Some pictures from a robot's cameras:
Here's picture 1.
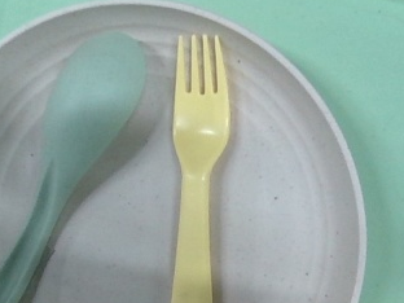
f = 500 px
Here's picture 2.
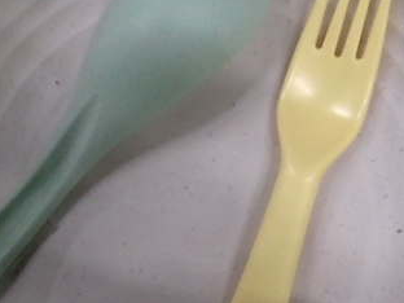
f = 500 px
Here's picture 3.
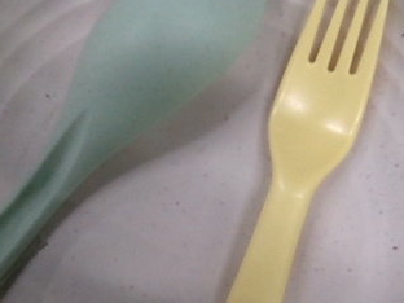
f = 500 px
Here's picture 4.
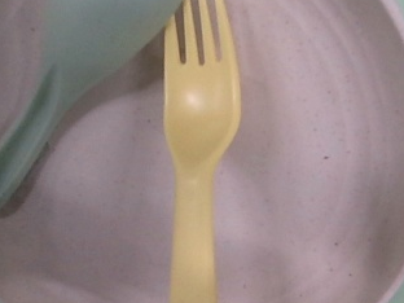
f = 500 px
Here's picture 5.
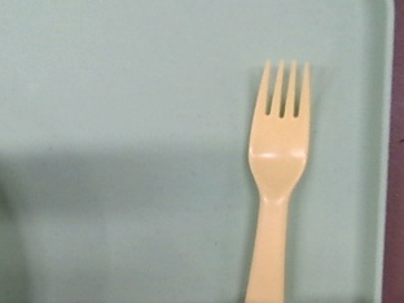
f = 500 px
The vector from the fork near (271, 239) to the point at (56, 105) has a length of 0.11 m.
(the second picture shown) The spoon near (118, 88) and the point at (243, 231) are 0.06 m apart.
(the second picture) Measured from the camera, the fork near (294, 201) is 0.15 m away.
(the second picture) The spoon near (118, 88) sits 0.14 m from the camera.
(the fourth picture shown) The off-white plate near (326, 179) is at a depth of 0.21 m.
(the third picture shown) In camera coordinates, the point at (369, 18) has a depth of 0.14 m.
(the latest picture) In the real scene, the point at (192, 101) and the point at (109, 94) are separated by 0.04 m, point to point.
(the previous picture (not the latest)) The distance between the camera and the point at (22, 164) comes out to 0.21 m.
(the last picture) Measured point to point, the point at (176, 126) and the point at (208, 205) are 0.04 m apart.
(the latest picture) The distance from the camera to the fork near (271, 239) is 0.22 m.
